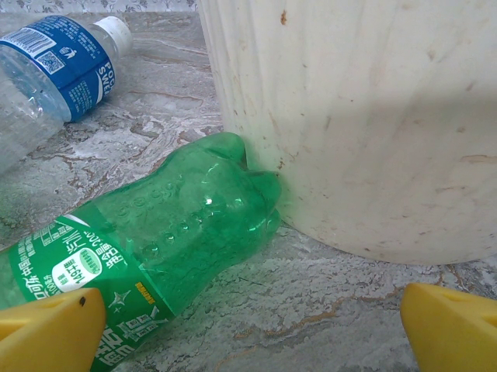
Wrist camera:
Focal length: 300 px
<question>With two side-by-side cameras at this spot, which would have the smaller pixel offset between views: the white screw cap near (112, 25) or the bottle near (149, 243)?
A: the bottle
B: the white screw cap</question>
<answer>B</answer>
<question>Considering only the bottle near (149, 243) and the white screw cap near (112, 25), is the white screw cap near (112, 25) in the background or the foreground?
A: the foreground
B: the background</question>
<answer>B</answer>
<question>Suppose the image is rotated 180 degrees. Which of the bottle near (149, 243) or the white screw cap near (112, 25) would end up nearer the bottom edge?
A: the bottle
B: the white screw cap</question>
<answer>B</answer>
